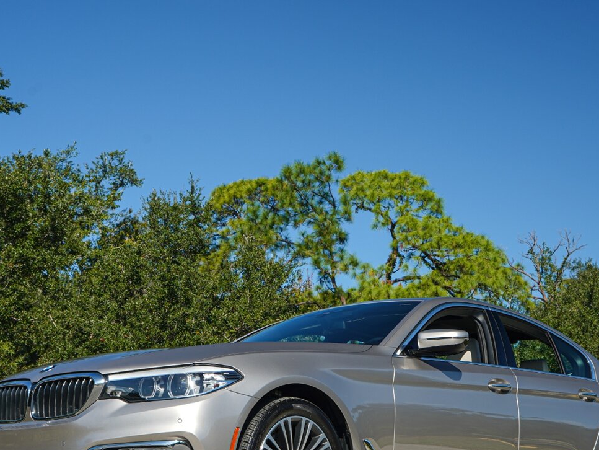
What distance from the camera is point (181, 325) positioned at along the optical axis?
75.7 ft

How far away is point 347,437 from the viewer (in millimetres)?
5668

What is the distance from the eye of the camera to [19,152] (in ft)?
132

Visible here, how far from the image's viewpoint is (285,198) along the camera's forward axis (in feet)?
142

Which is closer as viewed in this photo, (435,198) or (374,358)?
(374,358)

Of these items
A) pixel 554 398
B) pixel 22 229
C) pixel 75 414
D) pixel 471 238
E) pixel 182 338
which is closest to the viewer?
pixel 75 414

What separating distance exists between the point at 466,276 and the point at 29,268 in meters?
17.6

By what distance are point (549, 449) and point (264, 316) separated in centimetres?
1675

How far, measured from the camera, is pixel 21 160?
36.0 meters

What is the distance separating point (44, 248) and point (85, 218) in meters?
5.92

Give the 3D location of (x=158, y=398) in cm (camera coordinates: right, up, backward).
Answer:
(-79, -97, -512)

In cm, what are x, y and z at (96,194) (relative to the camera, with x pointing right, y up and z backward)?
(-1027, 152, -4681)

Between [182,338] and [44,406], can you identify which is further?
[182,338]

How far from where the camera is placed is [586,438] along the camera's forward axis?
731 cm

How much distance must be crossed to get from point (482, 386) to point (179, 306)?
17.2m

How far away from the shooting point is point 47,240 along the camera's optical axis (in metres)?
34.6

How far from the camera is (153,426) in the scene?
501 centimetres

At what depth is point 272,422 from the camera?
5242mm

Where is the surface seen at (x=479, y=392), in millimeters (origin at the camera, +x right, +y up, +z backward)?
(1287, -1195, -6531)

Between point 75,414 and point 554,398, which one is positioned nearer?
point 75,414

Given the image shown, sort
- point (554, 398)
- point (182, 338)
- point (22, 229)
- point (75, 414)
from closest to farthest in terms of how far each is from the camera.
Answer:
point (75, 414), point (554, 398), point (182, 338), point (22, 229)

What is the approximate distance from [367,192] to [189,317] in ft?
62.1

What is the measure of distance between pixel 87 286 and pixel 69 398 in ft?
66.4
